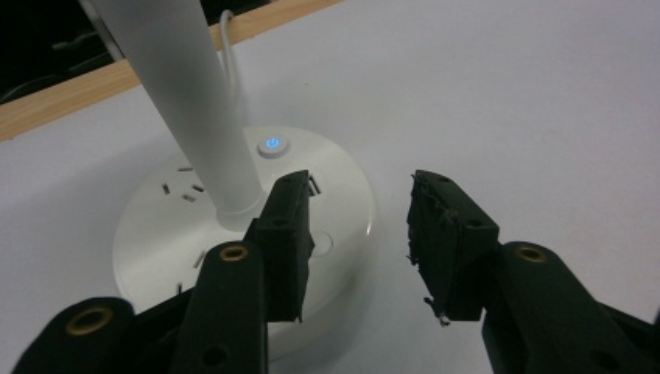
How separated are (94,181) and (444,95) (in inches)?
9.36

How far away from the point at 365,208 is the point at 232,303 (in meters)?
0.094

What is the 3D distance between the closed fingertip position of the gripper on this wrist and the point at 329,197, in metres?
0.040

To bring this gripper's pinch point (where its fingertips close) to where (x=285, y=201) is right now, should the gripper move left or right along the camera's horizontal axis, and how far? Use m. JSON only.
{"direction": "left", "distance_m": 0.022}

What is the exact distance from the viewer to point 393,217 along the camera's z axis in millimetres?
176

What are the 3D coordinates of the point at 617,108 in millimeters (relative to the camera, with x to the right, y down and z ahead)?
(191, -52, 221)

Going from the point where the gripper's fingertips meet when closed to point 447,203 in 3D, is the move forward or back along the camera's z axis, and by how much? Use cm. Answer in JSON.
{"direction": "back", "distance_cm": 3.1}

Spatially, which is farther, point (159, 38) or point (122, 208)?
point (122, 208)

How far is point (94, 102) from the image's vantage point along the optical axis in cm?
27.8

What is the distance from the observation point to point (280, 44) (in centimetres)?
30.0

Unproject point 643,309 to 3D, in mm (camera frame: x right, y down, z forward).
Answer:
(132, 51, 140)

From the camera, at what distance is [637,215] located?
0.554 feet

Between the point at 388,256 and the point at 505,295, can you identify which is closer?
the point at 505,295

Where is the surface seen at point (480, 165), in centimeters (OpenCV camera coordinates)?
(8.8, -1.2, 19.6)

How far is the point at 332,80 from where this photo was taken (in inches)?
10.24

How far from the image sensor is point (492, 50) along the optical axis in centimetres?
27.4

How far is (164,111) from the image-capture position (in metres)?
0.098

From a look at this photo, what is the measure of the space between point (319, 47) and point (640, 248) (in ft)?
0.833

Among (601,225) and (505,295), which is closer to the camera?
(505,295)

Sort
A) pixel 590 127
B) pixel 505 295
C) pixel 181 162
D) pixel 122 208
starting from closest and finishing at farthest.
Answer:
pixel 505 295 → pixel 181 162 → pixel 122 208 → pixel 590 127

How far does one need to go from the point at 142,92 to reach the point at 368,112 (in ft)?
0.590

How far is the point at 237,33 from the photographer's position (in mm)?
328

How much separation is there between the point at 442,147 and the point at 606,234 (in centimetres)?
9.2

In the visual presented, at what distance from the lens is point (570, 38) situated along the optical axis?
0.280 metres

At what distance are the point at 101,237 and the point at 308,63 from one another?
0.193 metres

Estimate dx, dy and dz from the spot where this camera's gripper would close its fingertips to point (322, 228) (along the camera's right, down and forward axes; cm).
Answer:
(-1.3, 1.1, 2.8)

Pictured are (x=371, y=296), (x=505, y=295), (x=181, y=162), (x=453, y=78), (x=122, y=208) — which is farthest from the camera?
(x=453, y=78)
